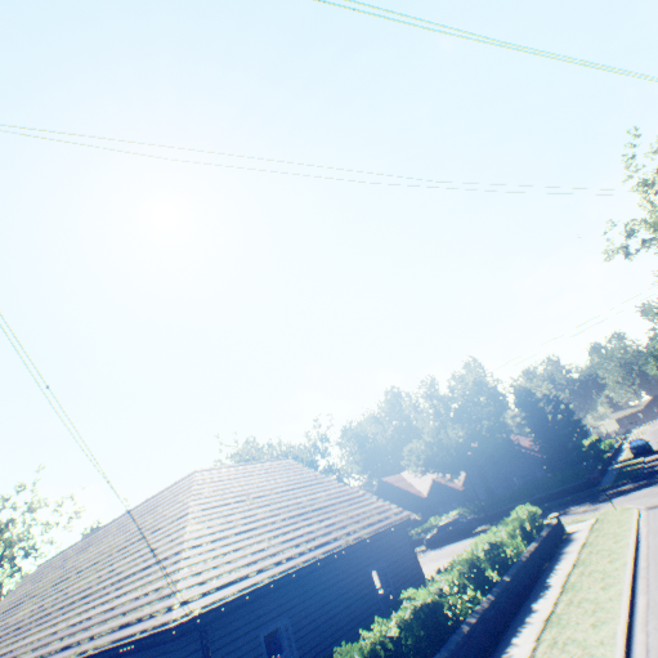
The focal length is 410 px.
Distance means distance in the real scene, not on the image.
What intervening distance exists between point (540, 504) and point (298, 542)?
31.6 meters

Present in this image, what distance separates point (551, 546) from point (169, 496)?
16.8 meters

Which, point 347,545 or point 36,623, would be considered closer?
point 347,545

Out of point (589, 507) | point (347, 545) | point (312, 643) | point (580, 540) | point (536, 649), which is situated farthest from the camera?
point (589, 507)

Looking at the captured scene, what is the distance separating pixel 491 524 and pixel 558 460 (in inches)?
351

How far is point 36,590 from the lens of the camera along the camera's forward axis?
19.2 meters

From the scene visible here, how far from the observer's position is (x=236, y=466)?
18.4 m

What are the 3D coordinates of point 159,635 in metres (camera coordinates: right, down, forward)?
(-3.57, 6.38, 8.94)

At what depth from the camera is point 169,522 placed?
45.9 ft

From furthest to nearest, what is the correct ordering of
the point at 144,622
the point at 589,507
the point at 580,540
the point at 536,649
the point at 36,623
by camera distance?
the point at 589,507
the point at 580,540
the point at 36,623
the point at 536,649
the point at 144,622

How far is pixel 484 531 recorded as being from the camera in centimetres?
3540

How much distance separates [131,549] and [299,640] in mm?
6935

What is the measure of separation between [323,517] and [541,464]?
3226cm

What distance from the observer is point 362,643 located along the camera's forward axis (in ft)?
32.4

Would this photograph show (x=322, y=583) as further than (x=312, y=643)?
Yes

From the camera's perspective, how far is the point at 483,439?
40082mm

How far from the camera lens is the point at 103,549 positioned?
16966 millimetres

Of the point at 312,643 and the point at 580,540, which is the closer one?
the point at 312,643

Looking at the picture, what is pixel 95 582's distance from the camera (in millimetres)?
14177

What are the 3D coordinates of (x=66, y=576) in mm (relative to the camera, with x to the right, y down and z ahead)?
(-10997, 10292, 17584)

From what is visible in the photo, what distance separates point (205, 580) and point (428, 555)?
93.8 feet

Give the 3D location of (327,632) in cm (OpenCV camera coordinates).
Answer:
(-7, 819, 1172)

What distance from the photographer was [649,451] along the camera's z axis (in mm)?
43302
